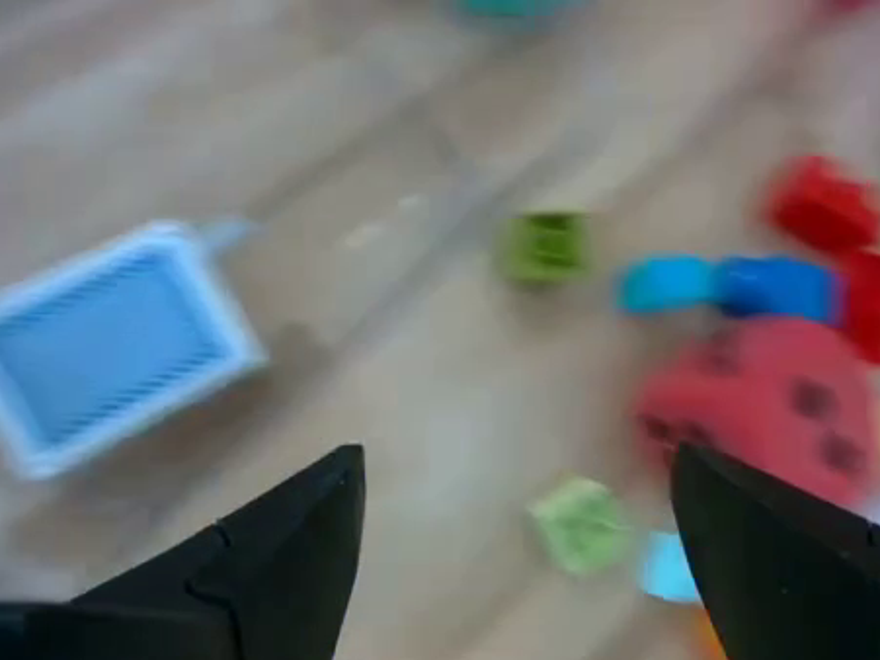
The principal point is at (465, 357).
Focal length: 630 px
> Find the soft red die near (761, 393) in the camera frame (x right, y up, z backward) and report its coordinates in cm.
(12.5, -1.5, -26.5)
